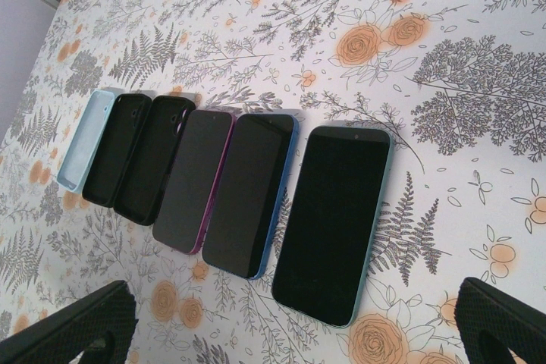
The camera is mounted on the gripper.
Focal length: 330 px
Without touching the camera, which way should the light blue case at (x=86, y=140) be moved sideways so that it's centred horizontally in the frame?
right
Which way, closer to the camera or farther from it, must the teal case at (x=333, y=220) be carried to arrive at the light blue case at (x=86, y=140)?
farther
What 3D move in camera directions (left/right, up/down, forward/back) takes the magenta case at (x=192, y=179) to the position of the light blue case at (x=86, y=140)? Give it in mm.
left: 205 mm, up: 60 mm, forward: 147 mm
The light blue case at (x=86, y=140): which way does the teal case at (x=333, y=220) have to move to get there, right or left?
left
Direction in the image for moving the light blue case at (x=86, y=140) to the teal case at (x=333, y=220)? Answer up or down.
down
